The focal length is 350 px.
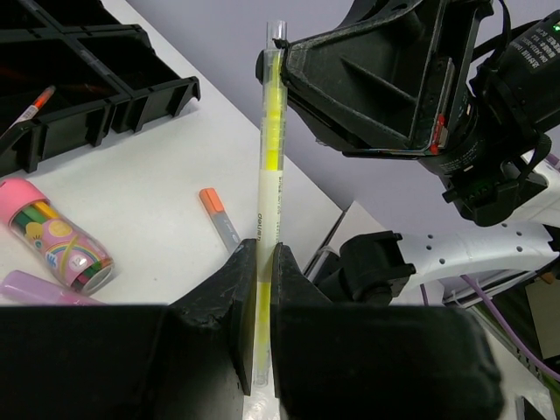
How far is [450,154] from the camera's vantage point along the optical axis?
24.1 cm

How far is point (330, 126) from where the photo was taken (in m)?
0.170

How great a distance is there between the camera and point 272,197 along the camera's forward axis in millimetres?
138

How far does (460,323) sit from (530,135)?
0.879ft

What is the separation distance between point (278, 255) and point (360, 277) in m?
0.308

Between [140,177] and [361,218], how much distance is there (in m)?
0.440

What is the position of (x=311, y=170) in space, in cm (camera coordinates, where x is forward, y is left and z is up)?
(74.7, -6.9, 9.3)

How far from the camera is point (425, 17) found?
6.85 inches

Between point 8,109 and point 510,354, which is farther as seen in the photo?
point 510,354

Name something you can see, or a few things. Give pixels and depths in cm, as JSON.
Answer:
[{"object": "orange-capped marker", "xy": [219, 219], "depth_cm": 48.5}, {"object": "pink-capped glue stick", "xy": [52, 232], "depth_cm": 31.6}, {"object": "purple marker", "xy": [35, 287], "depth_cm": 30.3}, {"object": "thin yellow pen", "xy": [271, 157], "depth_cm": 13.6}]

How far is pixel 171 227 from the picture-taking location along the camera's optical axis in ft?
1.455

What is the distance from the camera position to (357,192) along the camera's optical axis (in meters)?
0.731

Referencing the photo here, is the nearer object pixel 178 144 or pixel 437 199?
pixel 178 144

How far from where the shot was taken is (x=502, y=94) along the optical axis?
0.721 feet

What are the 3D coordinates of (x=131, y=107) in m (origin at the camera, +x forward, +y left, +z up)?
(0.461, 0.200, 0.143)

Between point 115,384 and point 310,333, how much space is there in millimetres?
18

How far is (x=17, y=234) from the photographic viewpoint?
32.2cm

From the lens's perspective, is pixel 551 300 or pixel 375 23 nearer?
pixel 375 23
